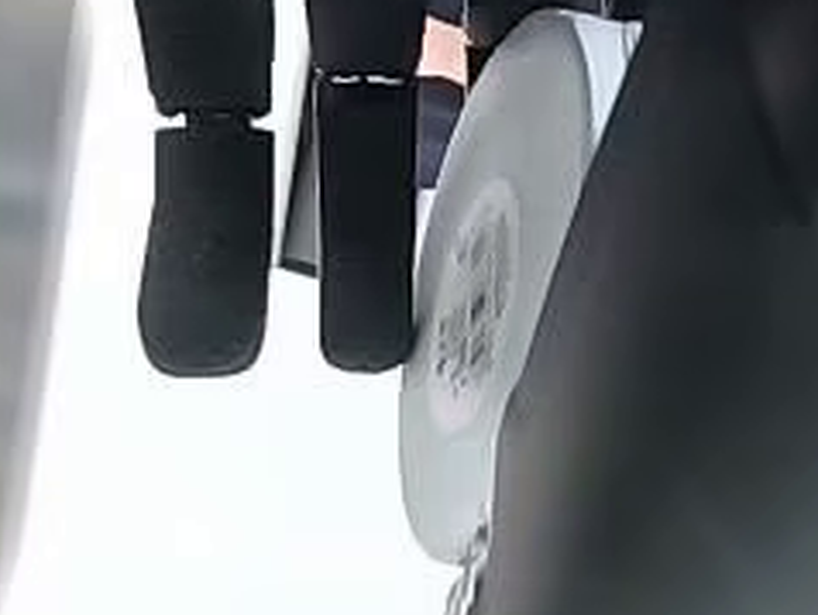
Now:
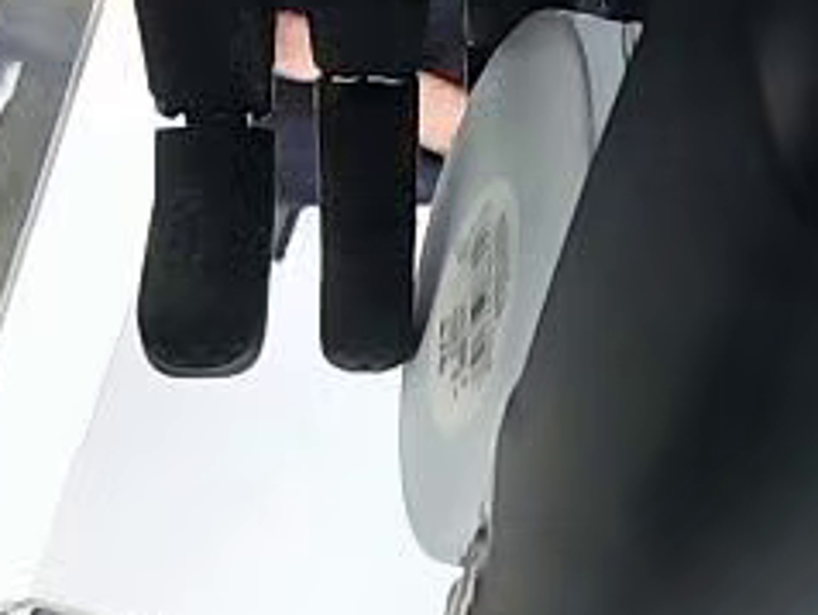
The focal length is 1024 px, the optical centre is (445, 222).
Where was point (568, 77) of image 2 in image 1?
moved
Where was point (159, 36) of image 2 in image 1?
on the gripper
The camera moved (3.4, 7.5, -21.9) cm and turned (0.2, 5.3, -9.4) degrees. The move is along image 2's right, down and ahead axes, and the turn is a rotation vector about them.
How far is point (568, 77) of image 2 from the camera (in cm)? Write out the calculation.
In image 1: it moved, so can't triangulate
Estimated depth ≈ 10.6 cm
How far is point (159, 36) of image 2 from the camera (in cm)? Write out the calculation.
In image 1: it moves with the camera, so can't triangulate
Estimated depth ≈ 13.3 cm
